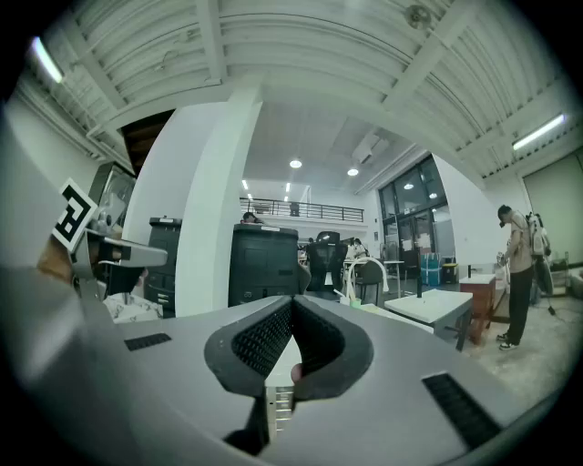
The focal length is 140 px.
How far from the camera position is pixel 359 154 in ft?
16.11

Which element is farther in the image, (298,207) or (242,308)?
(298,207)

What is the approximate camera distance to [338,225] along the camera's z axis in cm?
662.6

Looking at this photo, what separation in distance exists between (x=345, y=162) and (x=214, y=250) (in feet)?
21.69

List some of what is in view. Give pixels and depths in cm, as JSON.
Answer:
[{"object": "faucet", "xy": [383, 271], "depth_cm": 62.3}]

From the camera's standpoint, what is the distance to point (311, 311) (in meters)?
0.08

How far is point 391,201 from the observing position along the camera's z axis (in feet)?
17.41

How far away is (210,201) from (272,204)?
20.256 feet

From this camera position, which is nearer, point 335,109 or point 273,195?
point 335,109

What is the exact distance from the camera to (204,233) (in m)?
0.60

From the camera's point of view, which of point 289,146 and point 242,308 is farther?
point 289,146

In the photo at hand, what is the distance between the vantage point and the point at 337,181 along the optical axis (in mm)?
6832

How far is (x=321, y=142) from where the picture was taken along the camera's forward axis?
4.95 m

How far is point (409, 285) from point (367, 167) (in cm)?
525.2

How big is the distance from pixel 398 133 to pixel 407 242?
15.473 ft

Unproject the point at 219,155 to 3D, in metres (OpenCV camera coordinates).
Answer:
(-0.419, -0.428, 0.687)

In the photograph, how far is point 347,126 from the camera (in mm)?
4061

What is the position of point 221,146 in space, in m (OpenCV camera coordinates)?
(-0.424, -0.499, 0.700)
